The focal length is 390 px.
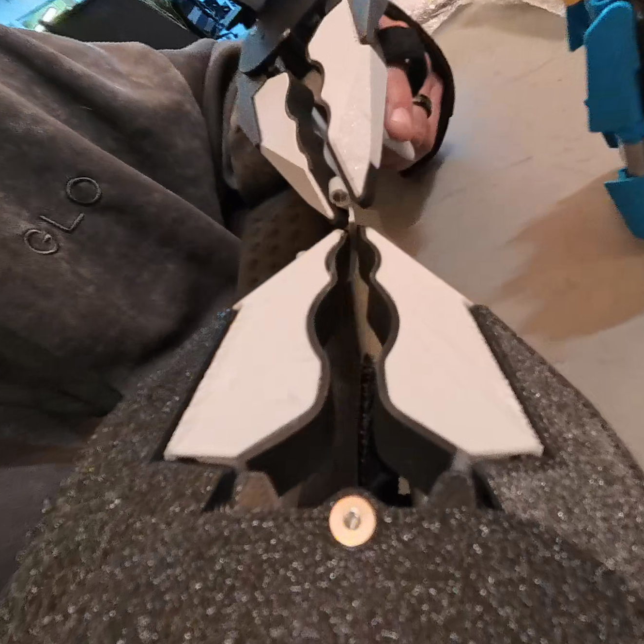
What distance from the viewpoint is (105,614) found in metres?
0.05

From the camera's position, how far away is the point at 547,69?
0.23 meters

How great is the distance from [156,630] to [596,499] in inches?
2.34

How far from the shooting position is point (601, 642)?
0.04 meters

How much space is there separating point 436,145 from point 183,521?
0.27m

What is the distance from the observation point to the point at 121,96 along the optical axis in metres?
0.31

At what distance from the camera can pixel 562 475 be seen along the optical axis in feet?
0.20

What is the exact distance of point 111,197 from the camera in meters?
0.31

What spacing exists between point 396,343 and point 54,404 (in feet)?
0.84

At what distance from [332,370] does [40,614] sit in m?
0.17

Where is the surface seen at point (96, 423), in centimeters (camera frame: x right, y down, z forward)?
(-14.1, 6.1, 27.5)

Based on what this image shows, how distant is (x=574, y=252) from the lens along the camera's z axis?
0.17 meters

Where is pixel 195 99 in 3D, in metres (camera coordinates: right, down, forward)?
(-0.115, -0.210, 0.351)

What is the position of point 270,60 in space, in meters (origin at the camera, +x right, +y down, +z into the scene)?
(-0.025, -0.133, 0.184)

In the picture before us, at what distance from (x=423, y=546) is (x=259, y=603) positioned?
0.02 m

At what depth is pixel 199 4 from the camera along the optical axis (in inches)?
145.07

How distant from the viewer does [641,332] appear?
14.5 centimetres

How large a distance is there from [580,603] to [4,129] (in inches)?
14.22
